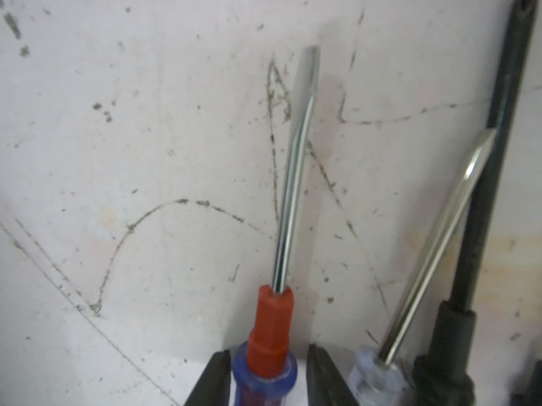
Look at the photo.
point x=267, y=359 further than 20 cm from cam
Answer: no
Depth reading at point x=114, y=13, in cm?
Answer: about 7.8 cm
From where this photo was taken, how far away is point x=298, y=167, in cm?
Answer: about 8.2 cm
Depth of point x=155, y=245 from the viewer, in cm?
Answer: about 9.0 cm
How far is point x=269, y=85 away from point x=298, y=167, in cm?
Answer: about 2.3 cm
